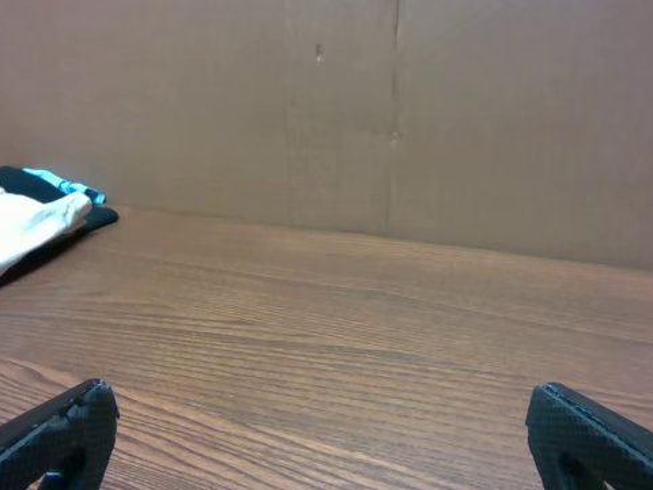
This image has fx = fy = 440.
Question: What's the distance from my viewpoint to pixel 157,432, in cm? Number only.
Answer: 32.5

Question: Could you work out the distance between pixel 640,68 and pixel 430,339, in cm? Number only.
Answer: 38.4

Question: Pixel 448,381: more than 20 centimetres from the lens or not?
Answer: Yes

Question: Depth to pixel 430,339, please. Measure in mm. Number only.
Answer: 429

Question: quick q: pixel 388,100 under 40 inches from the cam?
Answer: Yes

